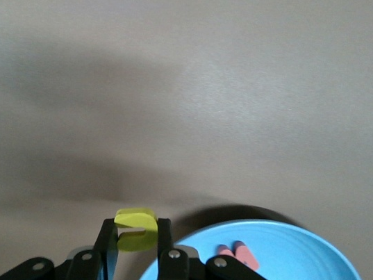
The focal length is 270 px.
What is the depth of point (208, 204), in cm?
22.3
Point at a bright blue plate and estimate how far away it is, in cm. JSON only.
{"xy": [278, 262], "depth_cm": 22.9}
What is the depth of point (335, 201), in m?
0.225
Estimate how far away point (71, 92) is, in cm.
20.5
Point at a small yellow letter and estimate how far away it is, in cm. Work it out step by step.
Position in the image: (135, 219)
Endpoints: (134, 207), (138, 251)
Size in the image = sqrt((138 - 134)^2 + (251 - 207)^2) = 44 px
Physical size ≈ 2.3 cm
Depth = focal length * physical size / size in the image = 270 * 2.3 / 44 = 14.1 cm
